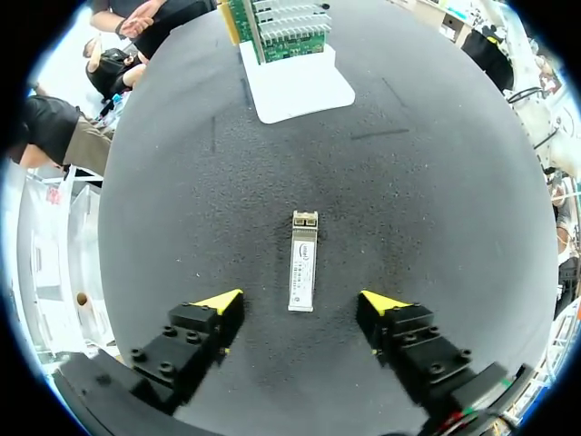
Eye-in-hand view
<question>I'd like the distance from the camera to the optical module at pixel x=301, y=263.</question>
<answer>10.2 cm.</answer>
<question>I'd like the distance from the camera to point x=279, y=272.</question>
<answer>11.1 cm.</answer>
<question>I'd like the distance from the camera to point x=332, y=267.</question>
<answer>11.0 cm.</answer>
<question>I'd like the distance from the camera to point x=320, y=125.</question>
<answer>12.7 cm.</answer>
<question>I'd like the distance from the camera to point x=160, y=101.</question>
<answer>15.4 cm.</answer>
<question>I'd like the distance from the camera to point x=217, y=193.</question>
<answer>12.2 cm.</answer>
